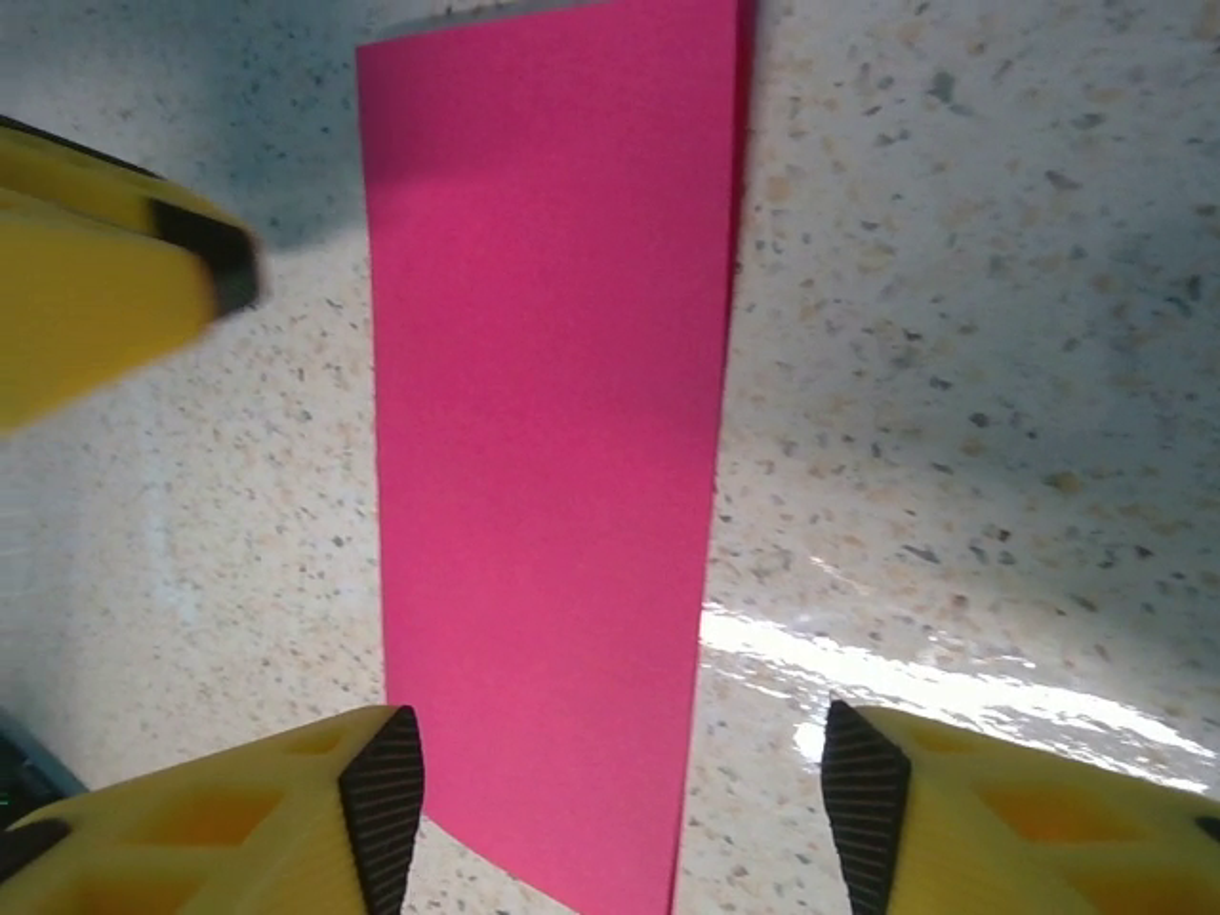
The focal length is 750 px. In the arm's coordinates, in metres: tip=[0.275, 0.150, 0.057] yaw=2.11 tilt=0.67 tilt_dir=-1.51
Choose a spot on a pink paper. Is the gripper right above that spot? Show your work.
Pink paper: pixel (553, 151)
Where the gripper would land: (785, 616)
Gap right in the picture ≈ -0.049 m
Gap up in the picture ≈ 0.085 m
Picture right, in the arm's axes = (cos(yaw), sin(yaw)) = (cos(2.11), sin(2.11)) = (-0.513, 0.858)
Picture up, in the arm's axes = (-sin(yaw), cos(yaw)) = (-0.858, -0.513)
Move = gap right × picture right + gap up × picture up = -0.049 × (-0.513, 0.858) + 0.085 × (-0.858, -0.513) = (-0.048, -0.086) m
New position = tip + move = (0.275, 0.150) + (-0.048, -0.086) = (0.227, 0.064) m
Length of the move = √((-0.048)² + (-0.086)²) = 0.098 m
Lined up (within 0.02 m)? 0.098 ≥ 0.02, so no
